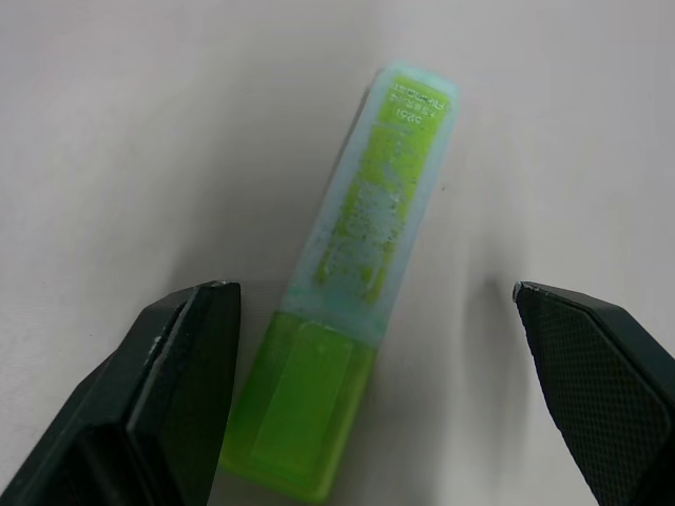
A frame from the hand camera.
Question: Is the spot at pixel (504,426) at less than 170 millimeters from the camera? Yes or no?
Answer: yes

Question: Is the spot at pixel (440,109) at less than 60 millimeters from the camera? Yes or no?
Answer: no

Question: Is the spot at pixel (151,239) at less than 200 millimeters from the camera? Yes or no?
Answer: yes

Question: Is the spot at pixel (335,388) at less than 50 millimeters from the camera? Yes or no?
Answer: no

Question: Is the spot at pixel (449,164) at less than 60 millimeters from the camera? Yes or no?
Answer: no

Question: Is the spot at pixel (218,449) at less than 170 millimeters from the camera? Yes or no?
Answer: yes

